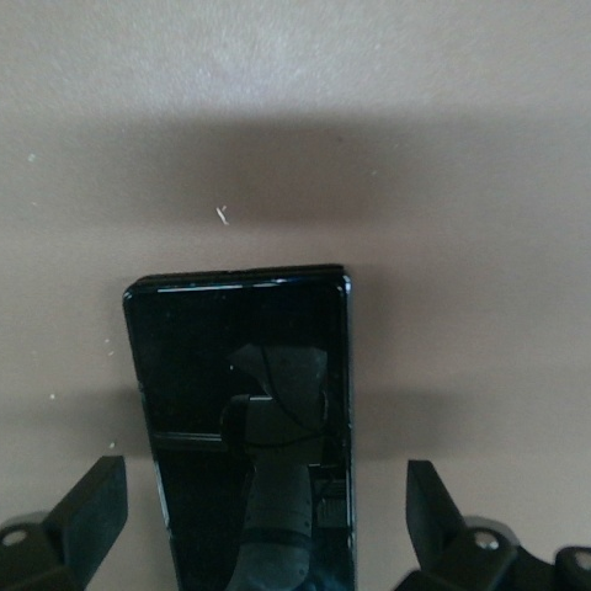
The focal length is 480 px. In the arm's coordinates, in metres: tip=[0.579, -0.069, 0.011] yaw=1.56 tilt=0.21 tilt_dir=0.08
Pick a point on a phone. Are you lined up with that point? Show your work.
Phone: at (244, 418)
Going straight down, the gripper lands at: (270, 470)
Error right in the picture ≈ -0.007 m
Error up in the picture ≈ 0.021 m
Picture right, in the arm's axes = (cos(yaw), sin(yaw)) = (cos(1.56), sin(1.56)) = (0.011, 1.000)
Picture up, in the arm's axes = (-sin(yaw), cos(yaw)) = (-1.000, 0.011)
Move = error right × picture right + error up × picture up = -0.007 × (0.011, 1.000) + 0.021 × (-1.000, 0.011) = (-0.021, -0.007) m
Target = tip + move = (0.579, -0.069) + (-0.021, -0.007) = (0.558, -0.076) m
Distance to move = √((-0.021)² + (-0.007)²) = 0.022 m
Lined up (within 0.02 m)? 0.022 ≥ 0.02, so no
